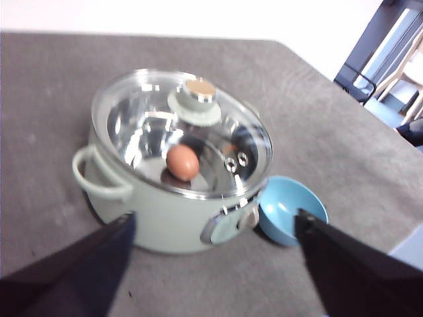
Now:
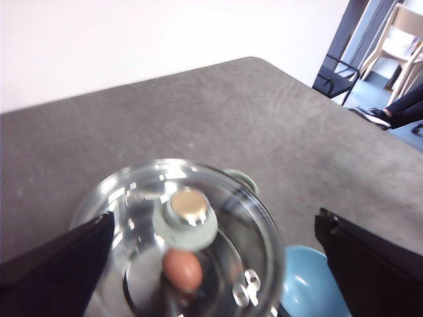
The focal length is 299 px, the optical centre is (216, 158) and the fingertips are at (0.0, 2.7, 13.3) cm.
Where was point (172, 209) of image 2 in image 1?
[186, 88]
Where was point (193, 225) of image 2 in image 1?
[201, 102]
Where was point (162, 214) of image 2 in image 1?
[176, 98]
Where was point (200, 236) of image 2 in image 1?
[204, 118]
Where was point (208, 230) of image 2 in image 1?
[211, 115]
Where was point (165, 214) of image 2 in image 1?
[179, 96]
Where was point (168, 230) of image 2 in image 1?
[180, 108]
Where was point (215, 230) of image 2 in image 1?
[218, 117]
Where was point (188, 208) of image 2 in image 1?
[199, 90]
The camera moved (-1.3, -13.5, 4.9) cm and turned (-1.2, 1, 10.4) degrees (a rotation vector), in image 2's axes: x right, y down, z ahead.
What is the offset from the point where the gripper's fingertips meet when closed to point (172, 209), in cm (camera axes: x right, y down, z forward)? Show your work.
In image 1: (186, 88)
Lens distortion: small
With the camera's turn undone = (186, 88) rotated by (1.2, -1, -10.4) degrees = (168, 88)
Disparity in y = 88 − 209 = -121 px
Pixels from centre = 88 − 158 = -70 px
Depth = (focal length × move down − pixels from centre × move ahead) ÷ disparity = (299 × (-13.5) − (-70) × 4.9) ÷ (-121) = (-4036.5 − (-343)) ÷ (-121) = -3693.5 ÷ (-121) = 30.5 cm
Right of the camera = (x − centre x) × depth ÷ focal length = (172 − 216) × 30.5 ÷ 299 = -4.5 cm
Down from the camera = (y − centre y) × depth ÷ focal length = (209 − 158) × 30.5 ÷ 299 = 5.2 cm
From the fingertips = (right, down, depth) − fingertips = (-4.5, 5.2, 30.5) − (0.0, 2.7, 13.3) = (-4.5, 2.5, 17.2) cm
Between the fingers? no
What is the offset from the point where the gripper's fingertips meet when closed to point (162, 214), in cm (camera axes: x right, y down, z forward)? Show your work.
In image 1: (176, 98)
Lens distortion: small
With the camera's turn undone = (176, 98) rotated by (1.2, -1, -10.4) degrees = (160, 100)
Disparity in y = 100 − 214 = -114 px
Pixels from centre = 100 − 158 = -58 px
Depth = (focal length × move down − pixels from centre × move ahead) ÷ disparity = (299 × (-13.5) − (-58) × 4.9) ÷ (-114) = (-4036.5 − (-284.2)) ÷ (-114) = -3752.3 ÷ (-114) = 32.9 cm
Right of the camera = (x − centre x) × depth ÷ focal length = (162 − 216) × 32.9 ÷ 299 = -5.9 cm
Down from the camera = (y − centre y) × depth ÷ focal length = (214 − 158) × 32.9 ÷ 299 = 6.2 cm
From the fingertips = (right, down, depth) − fingertips = (-5.9, 6.2, 32.9) − (0.0, 2.7, 13.3) = (-5.9, 3.5, 19.6) cm
Between the fingers? no
